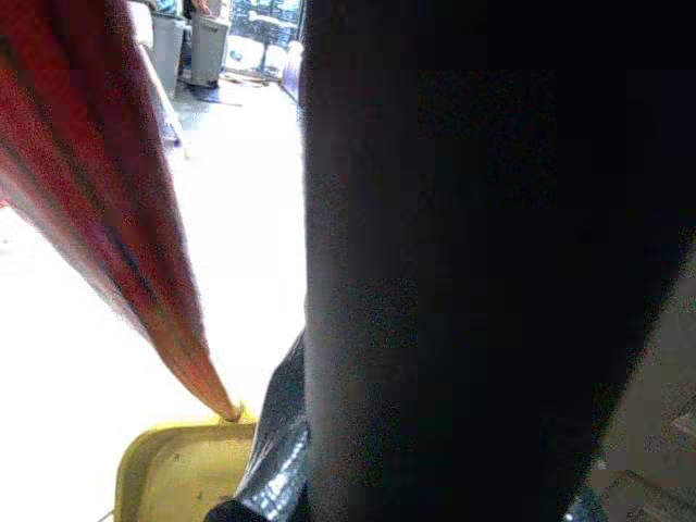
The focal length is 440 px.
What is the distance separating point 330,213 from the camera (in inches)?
2.46

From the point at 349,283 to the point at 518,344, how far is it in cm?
2.4

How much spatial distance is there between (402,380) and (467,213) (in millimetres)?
25

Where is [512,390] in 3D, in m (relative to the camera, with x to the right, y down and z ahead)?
(0.023, 0.019, 0.061)

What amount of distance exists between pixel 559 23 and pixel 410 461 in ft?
0.199

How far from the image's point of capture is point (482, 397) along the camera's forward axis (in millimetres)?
61

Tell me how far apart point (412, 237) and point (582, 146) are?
0.89 inches

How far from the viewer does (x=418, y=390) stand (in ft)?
0.203

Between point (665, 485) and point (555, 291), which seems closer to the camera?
point (555, 291)

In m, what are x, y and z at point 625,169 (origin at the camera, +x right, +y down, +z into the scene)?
(0.033, -0.010, 0.052)

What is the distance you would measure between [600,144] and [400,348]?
0.116ft

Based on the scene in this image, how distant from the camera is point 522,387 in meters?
0.061

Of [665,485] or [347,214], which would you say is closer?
[347,214]

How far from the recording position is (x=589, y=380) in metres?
0.062

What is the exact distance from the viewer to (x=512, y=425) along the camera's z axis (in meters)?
0.063

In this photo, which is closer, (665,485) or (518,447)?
(518,447)

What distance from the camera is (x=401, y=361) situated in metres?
0.061

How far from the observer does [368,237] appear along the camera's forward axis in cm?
6.0

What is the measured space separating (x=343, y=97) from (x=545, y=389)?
0.048m

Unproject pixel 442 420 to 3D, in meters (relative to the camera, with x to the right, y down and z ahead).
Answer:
(0.013, 0.023, 0.063)

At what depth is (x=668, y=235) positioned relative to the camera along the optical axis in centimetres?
5.5
